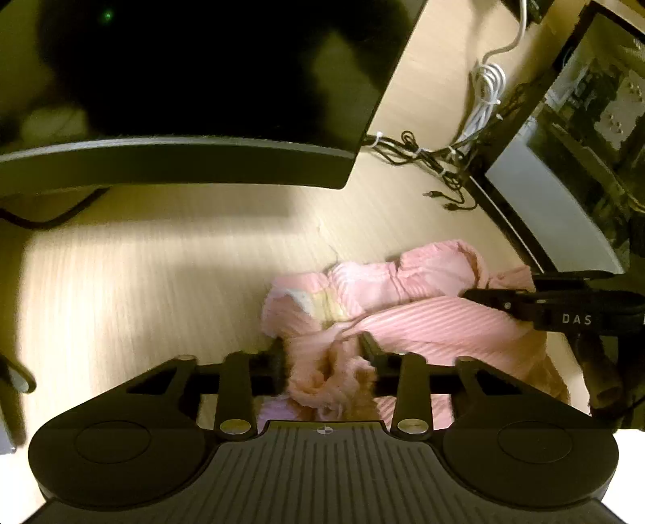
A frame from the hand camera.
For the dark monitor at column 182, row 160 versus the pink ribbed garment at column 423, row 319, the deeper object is the pink ribbed garment.
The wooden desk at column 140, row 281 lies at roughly 14 cm from the camera.
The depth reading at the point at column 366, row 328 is 15 cm.
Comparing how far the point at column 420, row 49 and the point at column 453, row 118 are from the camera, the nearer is the point at column 420, row 49.
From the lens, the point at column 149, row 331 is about 13 cm away.
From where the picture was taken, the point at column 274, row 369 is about 10 cm away.
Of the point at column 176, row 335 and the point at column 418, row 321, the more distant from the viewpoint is the point at column 418, row 321.
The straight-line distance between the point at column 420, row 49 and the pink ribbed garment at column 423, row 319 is 32 cm.
